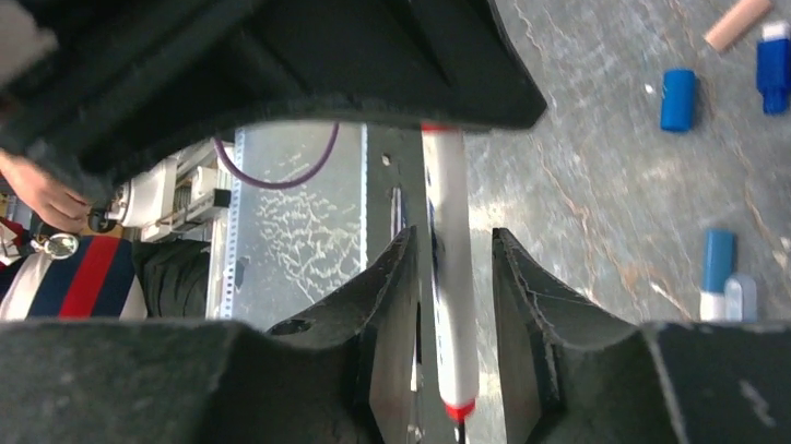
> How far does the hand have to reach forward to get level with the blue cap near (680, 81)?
11.3 cm.
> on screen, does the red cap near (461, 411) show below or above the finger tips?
Below.
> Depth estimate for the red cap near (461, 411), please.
15.0 cm.
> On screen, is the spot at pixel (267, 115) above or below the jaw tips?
Above.
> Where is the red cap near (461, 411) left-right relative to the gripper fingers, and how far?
0.2 cm to the right.
